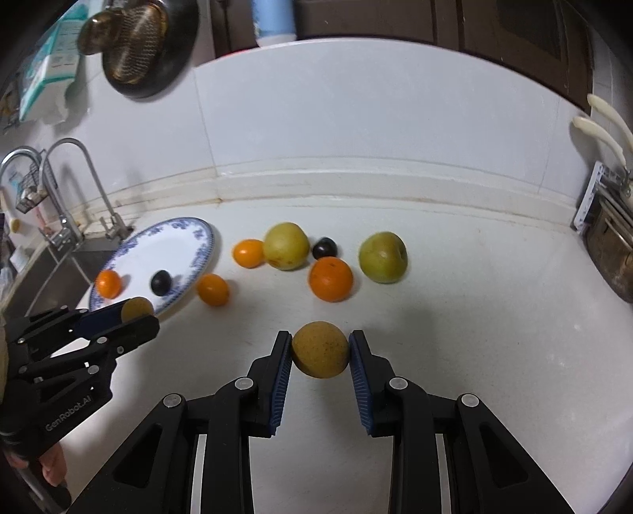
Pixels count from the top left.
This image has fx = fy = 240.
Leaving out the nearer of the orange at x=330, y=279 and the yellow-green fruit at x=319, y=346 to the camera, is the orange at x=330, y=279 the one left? yes
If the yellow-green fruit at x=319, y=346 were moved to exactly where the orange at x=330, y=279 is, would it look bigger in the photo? no
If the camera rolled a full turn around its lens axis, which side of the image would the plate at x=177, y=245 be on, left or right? left
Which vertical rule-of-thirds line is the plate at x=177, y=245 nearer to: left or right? left
